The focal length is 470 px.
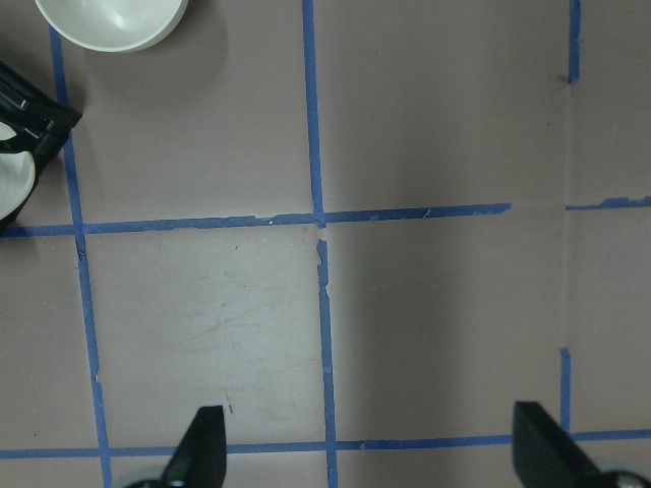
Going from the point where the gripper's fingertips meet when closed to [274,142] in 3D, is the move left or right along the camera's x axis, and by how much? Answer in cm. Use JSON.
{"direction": "left", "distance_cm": 6.6}

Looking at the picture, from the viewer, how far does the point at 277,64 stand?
0.45 metres

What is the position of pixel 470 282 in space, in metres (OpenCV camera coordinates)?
(0.139, 0.039, 0.465)

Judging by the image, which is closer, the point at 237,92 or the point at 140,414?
the point at 237,92

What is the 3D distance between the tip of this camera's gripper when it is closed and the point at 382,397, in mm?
342

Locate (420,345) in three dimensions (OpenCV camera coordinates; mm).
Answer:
(92, 103, 476)

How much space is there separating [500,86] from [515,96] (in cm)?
1.6

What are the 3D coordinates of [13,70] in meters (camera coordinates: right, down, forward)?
(-0.306, -0.167, 0.453)

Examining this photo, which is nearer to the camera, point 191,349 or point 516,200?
point 516,200

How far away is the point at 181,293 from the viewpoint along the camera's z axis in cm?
47.7

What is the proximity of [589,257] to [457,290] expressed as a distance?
13.1 centimetres

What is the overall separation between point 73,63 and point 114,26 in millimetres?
55

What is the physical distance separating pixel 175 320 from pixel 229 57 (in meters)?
0.27

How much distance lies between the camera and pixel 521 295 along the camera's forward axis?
0.47 meters

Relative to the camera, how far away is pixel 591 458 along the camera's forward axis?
48.6 cm

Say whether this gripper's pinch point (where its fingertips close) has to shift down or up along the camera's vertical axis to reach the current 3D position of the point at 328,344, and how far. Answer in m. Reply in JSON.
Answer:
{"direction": "down", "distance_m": 0.044}

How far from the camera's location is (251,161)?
458mm

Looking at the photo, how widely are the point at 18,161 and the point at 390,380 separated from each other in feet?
1.35

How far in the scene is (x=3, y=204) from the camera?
0.43 metres

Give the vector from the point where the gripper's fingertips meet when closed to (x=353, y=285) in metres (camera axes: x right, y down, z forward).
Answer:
(0.012, -0.016, 0.310)

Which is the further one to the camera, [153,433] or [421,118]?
[153,433]

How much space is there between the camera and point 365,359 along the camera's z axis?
1.574 feet

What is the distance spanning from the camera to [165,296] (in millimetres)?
477

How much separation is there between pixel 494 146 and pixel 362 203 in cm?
13.6

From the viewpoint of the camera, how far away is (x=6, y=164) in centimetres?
42.7
